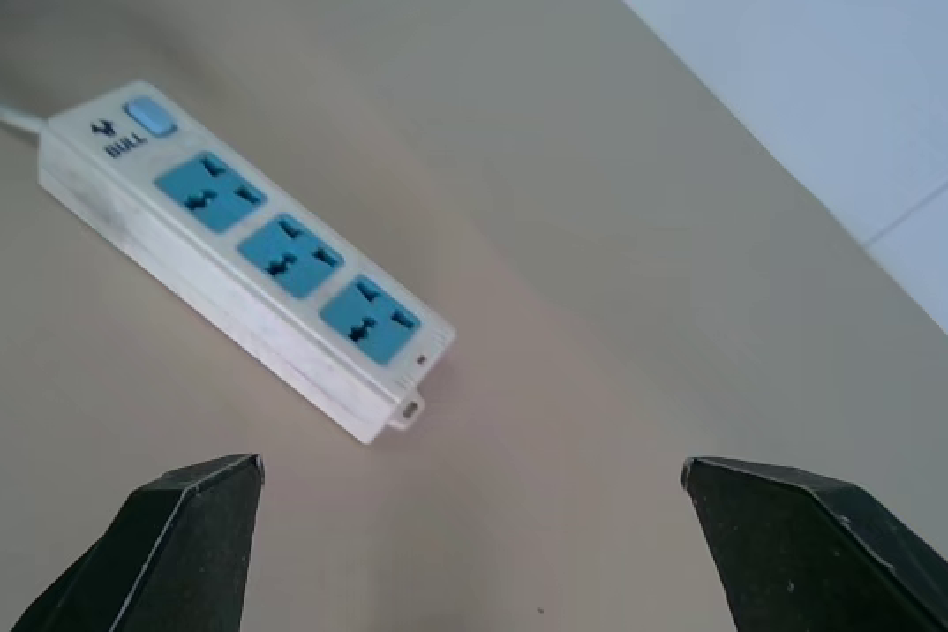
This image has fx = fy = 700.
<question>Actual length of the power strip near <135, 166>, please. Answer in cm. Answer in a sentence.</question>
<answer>Along its longest axis, the power strip near <135, 166> measures 17 centimetres.</answer>
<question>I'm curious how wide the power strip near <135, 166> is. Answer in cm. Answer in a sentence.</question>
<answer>The power strip near <135, 166> measures 6 centimetres across.</answer>
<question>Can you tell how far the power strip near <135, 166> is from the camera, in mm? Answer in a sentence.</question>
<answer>The range from the camera to the power strip near <135, 166> is 270 millimetres.</answer>
